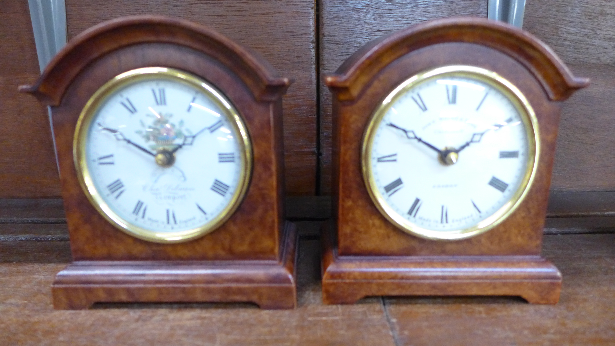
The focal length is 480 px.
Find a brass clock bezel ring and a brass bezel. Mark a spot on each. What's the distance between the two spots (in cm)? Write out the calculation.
Brass clock bezel ring: at (90, 183), depth ≈ 26.4 cm
Brass bezel: at (507, 205), depth ≈ 26.9 cm
Offset across the image ≈ 23.2 cm
Depth offset = 26.9 - 26.4 = 0.5 cm
Straight-line distance = sqrt(offset across the image^2 + depth offset^2) = sqrt(23.2^2 + 0.5^2) = 23.2 cm
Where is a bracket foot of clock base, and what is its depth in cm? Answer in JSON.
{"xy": [182, 281], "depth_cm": 26.8}
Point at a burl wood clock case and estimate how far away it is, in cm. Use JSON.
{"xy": [168, 166], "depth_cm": 26.2}
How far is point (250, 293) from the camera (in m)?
0.27
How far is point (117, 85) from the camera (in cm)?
25.4
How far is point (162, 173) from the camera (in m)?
0.26
